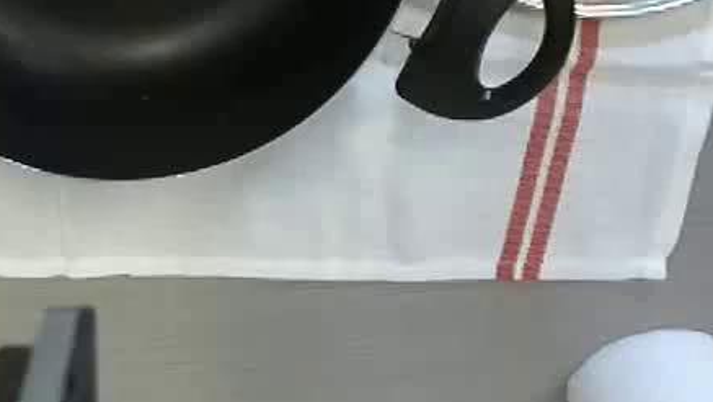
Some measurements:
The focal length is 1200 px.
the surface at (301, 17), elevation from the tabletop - 21 millimeters
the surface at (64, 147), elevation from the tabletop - 72 millimeters
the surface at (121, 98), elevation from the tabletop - 23 millimeters
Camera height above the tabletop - 560 millimeters
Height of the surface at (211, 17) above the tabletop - 0 millimeters
